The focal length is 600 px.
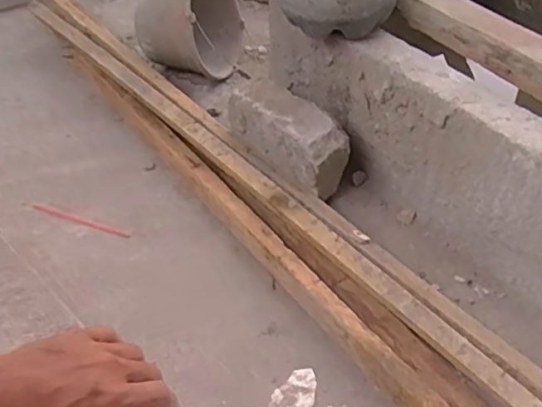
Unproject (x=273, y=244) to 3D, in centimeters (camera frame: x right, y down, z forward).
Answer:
(0.5, 7.7, 111.6)

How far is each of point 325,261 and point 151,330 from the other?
1.093 ft

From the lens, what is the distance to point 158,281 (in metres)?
1.172

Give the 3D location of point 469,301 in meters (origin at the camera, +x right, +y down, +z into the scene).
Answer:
(0.367, 0.181, 1.074)

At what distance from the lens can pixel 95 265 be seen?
116.1cm

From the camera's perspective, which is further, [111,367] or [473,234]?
[473,234]

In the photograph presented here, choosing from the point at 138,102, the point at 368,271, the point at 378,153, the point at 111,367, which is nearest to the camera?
the point at 111,367

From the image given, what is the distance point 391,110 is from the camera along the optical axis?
45.66 inches

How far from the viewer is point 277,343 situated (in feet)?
3.355

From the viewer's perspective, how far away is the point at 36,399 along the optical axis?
1.438 ft

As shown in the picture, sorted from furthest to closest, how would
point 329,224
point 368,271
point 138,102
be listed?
point 138,102 → point 329,224 → point 368,271

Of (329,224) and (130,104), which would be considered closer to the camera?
(329,224)

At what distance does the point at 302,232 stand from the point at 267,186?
14.7 centimetres

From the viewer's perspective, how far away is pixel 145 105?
1490 millimetres

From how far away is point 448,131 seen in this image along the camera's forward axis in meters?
1.043

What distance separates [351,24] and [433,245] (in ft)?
1.517

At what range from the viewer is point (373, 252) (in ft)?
3.557

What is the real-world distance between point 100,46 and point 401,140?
3.279 feet

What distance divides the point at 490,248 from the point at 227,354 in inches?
20.22

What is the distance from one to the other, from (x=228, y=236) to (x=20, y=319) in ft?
2.410

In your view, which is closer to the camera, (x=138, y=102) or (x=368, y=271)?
(x=368, y=271)

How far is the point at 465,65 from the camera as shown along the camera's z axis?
1.757m

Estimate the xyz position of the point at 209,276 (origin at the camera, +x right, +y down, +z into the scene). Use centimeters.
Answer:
(-12.2, 14.7, 121.6)
